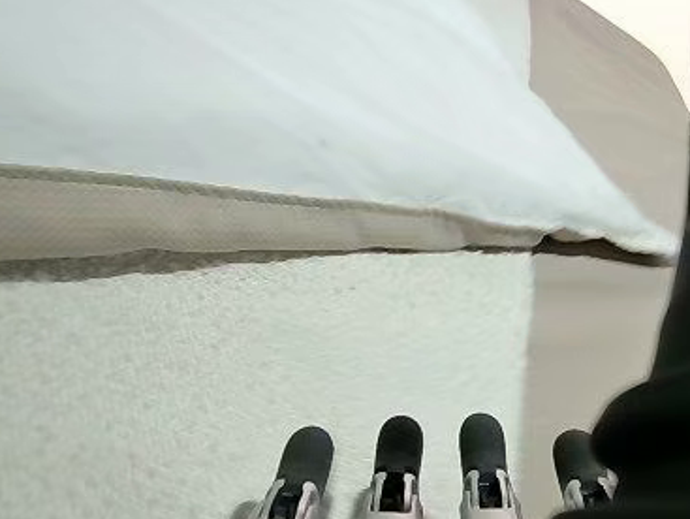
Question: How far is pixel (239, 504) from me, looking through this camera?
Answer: I'd estimate 8.7 in.

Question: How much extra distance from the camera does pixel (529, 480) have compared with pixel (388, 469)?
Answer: by 3.7 in

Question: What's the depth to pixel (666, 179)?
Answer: 23.8 in or so.

